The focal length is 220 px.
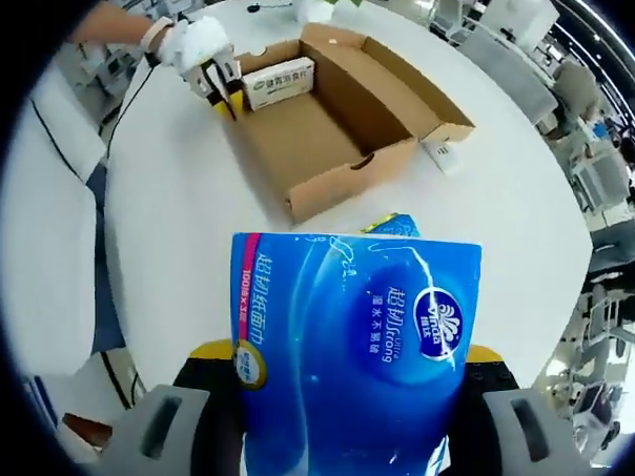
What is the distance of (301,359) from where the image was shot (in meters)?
0.06

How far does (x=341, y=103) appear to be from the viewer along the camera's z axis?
0.29 m

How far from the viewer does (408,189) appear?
295 millimetres

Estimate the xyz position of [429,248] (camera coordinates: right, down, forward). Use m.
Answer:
(0.032, 0.003, 0.059)

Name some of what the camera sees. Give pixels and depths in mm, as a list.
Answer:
- blue soft tissue pack [353, 335]: 59 mm
- open cardboard shoe box [335, 119]: 318 mm
- small white card [446, 154]: 319 mm
- white table [195, 251]: 258 mm

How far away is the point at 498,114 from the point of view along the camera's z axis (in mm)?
395

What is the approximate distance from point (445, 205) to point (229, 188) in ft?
1.03

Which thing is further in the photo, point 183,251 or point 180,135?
point 180,135

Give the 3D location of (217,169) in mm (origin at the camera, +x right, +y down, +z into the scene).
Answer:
(-149, -101, 294)

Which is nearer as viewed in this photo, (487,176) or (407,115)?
(407,115)

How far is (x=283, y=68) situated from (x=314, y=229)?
0.26 meters

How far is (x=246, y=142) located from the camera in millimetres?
308

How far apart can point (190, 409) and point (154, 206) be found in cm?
32.8

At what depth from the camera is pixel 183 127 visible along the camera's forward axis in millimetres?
319

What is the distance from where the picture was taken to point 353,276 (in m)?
0.06

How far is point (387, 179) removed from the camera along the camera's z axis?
0.29 metres

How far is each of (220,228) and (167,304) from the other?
0.13 meters

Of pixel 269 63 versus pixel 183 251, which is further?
pixel 269 63
